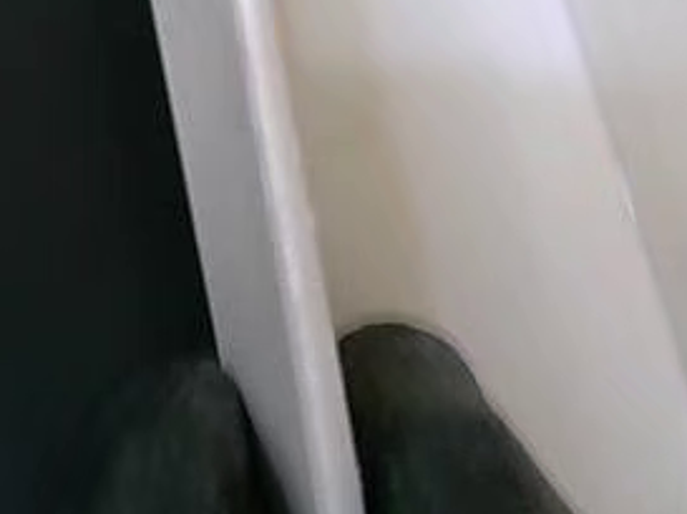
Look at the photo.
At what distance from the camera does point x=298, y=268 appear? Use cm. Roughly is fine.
7cm

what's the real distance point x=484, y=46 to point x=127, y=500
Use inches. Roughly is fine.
4in

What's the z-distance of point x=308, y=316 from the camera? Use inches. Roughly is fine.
3in

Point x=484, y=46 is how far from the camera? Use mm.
160mm

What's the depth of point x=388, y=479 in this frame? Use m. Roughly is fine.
0.07m

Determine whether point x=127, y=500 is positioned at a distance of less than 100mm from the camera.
Yep

